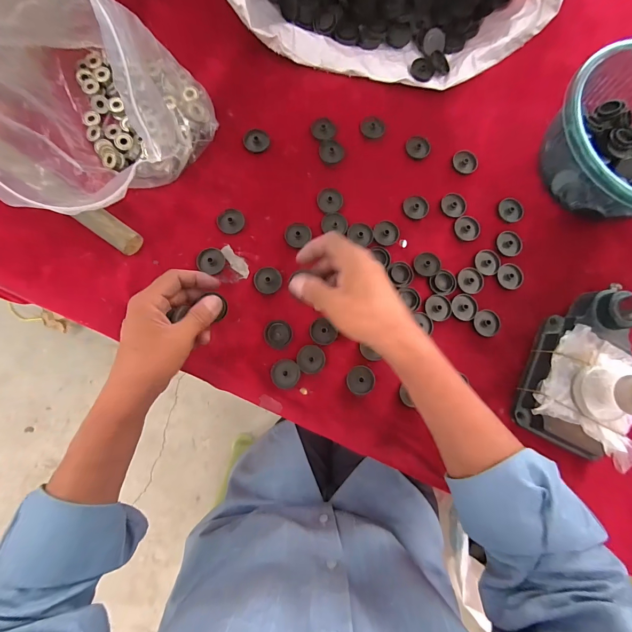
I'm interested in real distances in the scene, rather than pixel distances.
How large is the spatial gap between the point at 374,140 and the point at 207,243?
264mm

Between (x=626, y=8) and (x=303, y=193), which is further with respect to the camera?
(x=626, y=8)

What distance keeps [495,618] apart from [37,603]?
364 millimetres

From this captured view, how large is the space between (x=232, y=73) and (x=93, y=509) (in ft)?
1.764

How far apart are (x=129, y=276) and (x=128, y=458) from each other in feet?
0.673

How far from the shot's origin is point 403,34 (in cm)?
44.8

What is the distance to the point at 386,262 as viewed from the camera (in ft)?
1.319

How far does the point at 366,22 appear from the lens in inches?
17.18

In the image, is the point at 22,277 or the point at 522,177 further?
the point at 522,177

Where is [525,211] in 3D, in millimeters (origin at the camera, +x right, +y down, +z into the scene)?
(280, -140, 428)

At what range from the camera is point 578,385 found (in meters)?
0.357

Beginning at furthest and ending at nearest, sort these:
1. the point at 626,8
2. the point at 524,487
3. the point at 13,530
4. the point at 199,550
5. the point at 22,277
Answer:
1. the point at 626,8
2. the point at 199,550
3. the point at 22,277
4. the point at 13,530
5. the point at 524,487

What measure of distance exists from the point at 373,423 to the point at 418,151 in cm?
35.9

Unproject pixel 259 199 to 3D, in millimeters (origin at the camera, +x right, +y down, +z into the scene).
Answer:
(-72, -149, 411)

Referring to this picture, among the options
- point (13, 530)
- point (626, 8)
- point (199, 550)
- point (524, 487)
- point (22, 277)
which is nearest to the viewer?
point (524, 487)

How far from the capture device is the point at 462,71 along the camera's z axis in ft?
1.406

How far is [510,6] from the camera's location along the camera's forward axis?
452 millimetres

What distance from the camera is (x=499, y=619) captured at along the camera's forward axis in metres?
0.252

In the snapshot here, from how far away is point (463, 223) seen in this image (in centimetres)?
41.9

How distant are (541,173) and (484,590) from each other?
48.6cm

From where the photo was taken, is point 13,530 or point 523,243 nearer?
point 13,530

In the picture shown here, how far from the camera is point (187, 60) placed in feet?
1.437

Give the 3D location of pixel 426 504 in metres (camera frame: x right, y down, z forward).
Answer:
(0.156, 0.267, 0.453)
